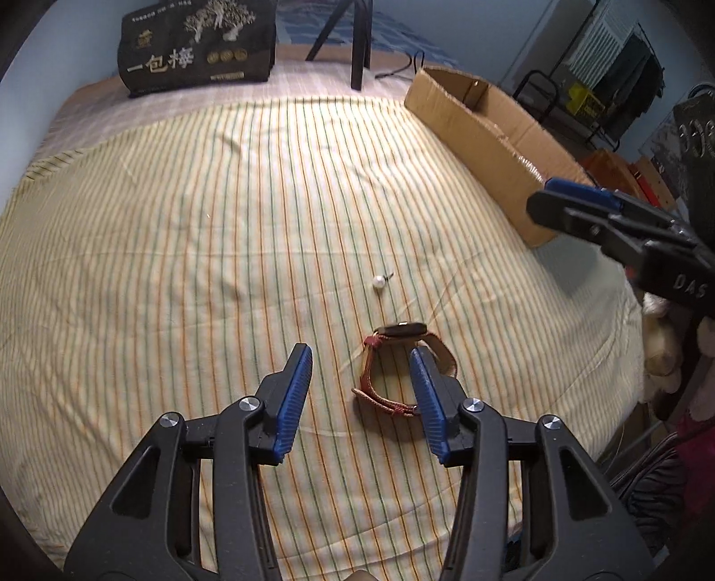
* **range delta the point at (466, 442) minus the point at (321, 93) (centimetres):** -22.3
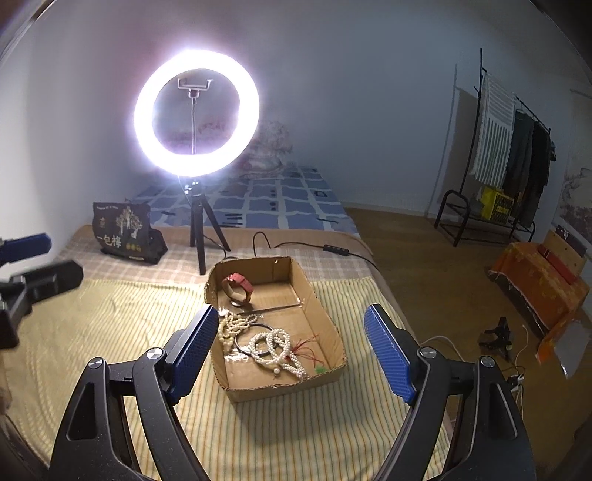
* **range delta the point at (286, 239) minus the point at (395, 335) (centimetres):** 56.1
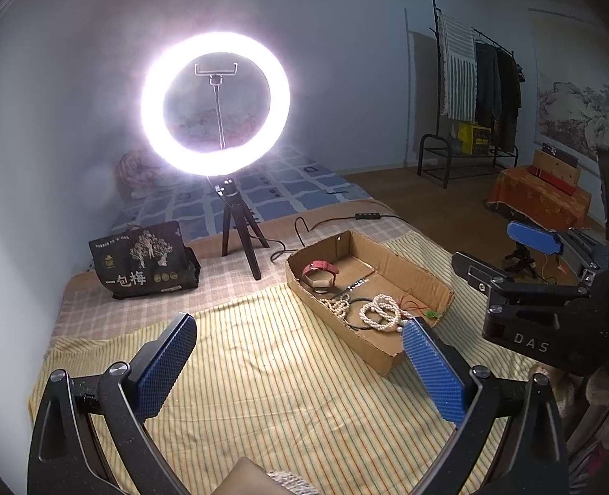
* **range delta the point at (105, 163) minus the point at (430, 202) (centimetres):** -71.3
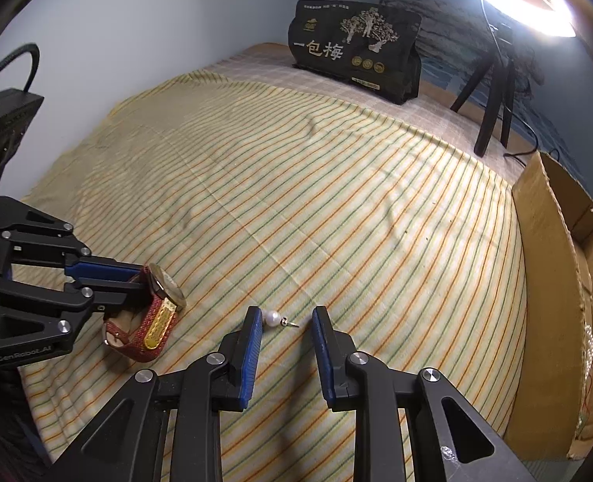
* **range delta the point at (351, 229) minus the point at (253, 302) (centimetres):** 2.5
